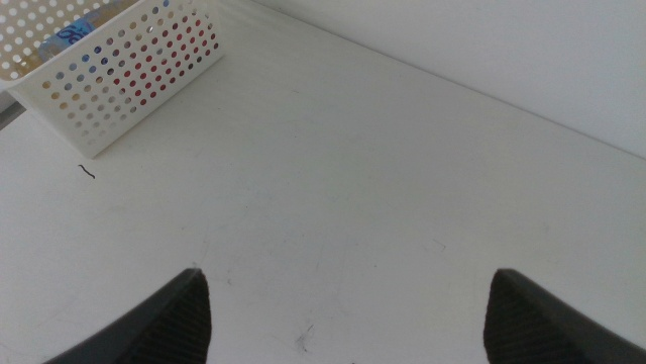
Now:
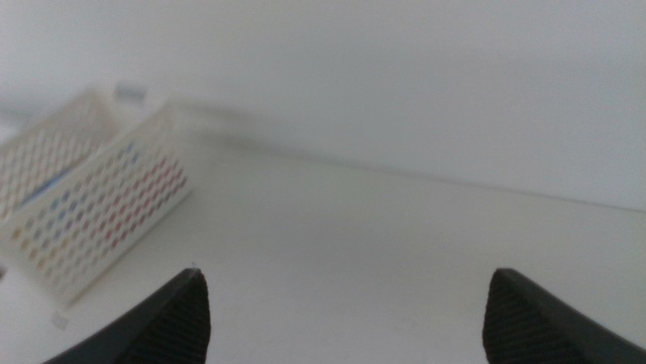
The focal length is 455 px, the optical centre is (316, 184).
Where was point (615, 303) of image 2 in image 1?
[629, 265]
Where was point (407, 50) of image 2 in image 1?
out of view
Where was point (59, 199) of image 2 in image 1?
[90, 52]
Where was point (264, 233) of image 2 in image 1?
[297, 120]
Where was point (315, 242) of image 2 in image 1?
[349, 141]
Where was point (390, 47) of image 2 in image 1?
out of view
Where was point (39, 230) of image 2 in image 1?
[70, 82]
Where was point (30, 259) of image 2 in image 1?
[60, 108]
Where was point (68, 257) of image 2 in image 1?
[97, 111]
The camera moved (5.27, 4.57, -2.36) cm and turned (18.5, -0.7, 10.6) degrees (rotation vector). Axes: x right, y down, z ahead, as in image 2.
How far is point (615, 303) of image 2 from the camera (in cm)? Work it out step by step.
Match in image 1: (629, 265)
Lens distortion: small
Corrected for the turn = (629, 265) rotated by (-18.5, 0.7, -10.6) degrees = (693, 362)
Parallax in x = 693 - 615 = 78 px
Pixels from centre = 693 - 316 = 377 px
Depth = (focal length · move right - pixels from centre · move ahead) / parallax = (455 · 5.27 - 377 · (-2.36)) / 78 = (2397.85 - (-889.72)) / 78 = 3287.57 / 78 = 42.1 cm
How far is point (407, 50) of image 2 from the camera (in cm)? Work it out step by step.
Match in image 1: out of view, so can't triangulate
Depth by eye ≈ 50.5 cm
